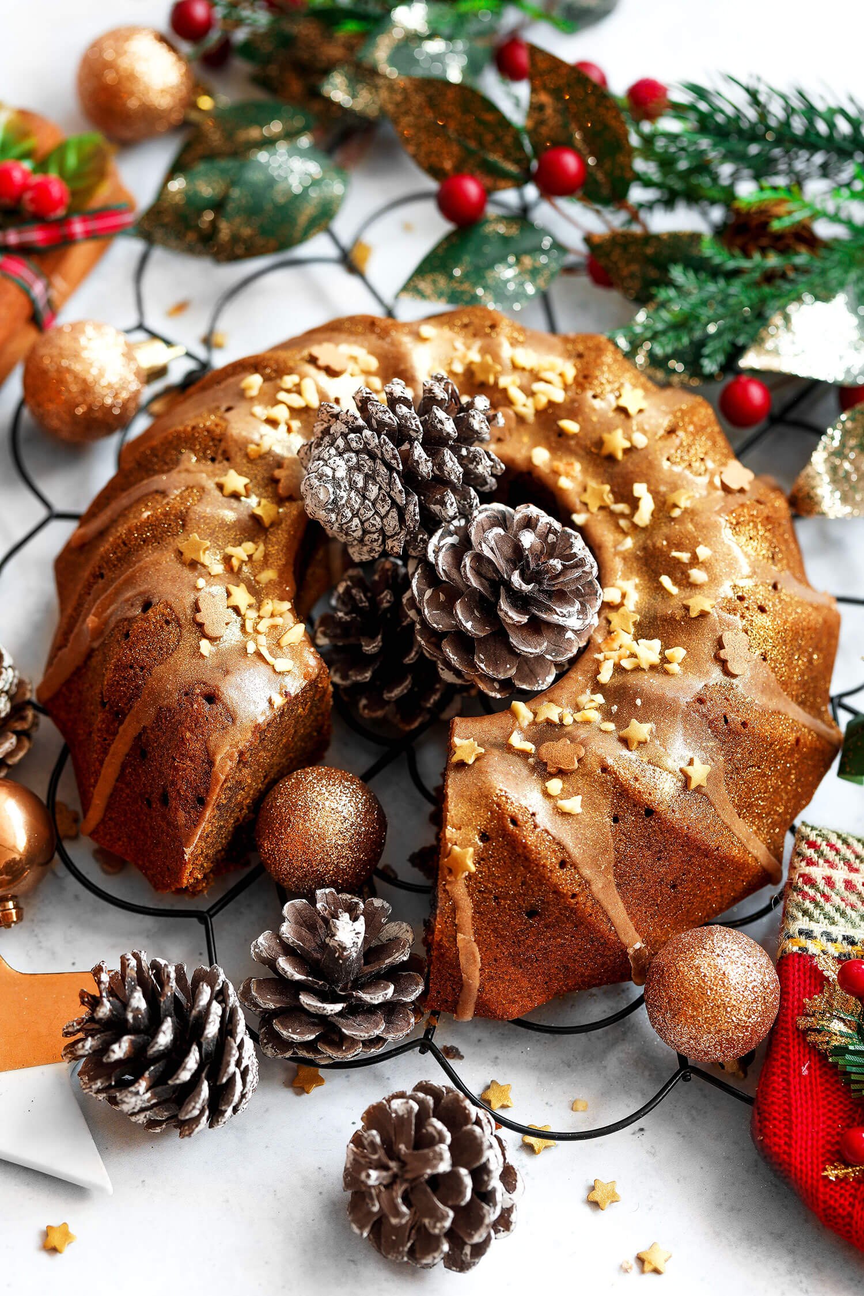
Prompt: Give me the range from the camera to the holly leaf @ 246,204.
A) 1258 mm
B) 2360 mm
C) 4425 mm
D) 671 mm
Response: D

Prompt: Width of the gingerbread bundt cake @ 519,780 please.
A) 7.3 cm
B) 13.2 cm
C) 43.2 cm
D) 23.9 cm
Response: D

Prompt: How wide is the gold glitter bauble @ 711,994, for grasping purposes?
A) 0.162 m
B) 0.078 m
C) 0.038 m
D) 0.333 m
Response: C

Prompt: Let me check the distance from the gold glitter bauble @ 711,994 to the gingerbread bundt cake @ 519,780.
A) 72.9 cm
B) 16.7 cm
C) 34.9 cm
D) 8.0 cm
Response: D

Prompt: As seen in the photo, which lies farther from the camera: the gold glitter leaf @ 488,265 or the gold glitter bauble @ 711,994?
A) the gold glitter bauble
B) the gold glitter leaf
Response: B

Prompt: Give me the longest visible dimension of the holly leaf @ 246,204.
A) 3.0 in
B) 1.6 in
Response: A

